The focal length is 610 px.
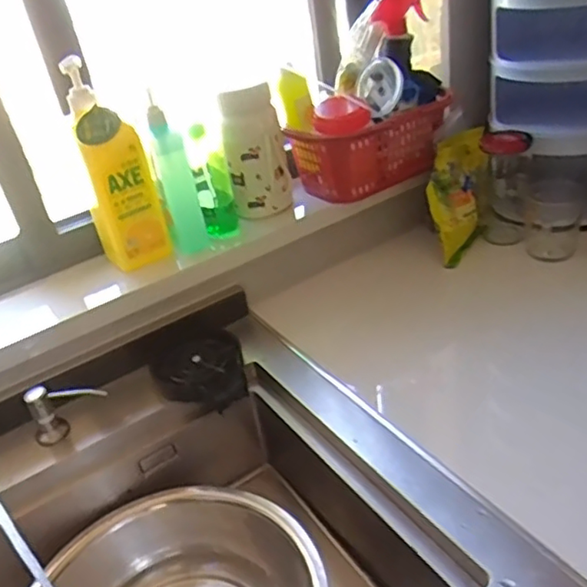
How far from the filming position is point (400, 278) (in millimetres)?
1144

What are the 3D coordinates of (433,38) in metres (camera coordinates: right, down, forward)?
(0.244, -0.443, 1.054)

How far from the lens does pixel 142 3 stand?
3.623ft

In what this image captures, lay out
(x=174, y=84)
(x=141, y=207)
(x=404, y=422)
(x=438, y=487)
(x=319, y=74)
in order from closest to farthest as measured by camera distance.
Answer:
(x=438, y=487) → (x=141, y=207) → (x=319, y=74) → (x=174, y=84) → (x=404, y=422)

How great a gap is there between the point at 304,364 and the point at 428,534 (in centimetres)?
29.4

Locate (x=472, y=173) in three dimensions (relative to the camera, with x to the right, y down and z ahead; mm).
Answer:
(306, -206, 1037)

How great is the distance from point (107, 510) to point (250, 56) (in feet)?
2.579

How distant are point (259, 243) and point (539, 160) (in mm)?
473

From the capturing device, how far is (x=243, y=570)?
75.3 centimetres

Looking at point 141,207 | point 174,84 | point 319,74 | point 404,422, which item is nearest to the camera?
point 141,207

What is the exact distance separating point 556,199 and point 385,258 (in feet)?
1.008

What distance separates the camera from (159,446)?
0.796 meters

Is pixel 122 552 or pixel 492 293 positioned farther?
pixel 492 293

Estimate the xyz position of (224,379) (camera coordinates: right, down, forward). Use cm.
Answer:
(-9.2, 11.4, 80.7)

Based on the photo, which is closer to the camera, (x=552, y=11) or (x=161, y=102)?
(x=552, y=11)

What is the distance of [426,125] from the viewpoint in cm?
95.9

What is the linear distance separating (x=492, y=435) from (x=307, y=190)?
0.732 metres

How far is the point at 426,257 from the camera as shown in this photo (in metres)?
1.097

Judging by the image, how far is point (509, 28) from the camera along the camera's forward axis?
982 mm

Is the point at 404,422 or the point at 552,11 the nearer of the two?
the point at 552,11

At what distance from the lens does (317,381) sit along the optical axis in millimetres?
793

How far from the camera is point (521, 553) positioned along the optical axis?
1.756 ft

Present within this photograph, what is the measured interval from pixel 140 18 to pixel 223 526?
2.982 feet
